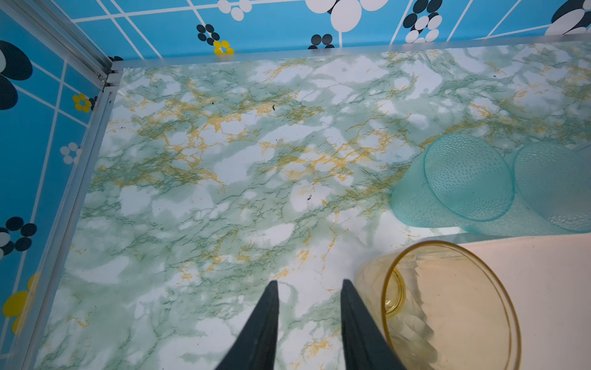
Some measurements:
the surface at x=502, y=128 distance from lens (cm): 33.6
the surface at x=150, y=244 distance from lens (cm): 27.3
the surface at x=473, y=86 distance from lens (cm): 36.5
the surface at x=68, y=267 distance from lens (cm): 26.2
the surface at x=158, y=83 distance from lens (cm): 36.2
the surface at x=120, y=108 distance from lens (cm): 34.4
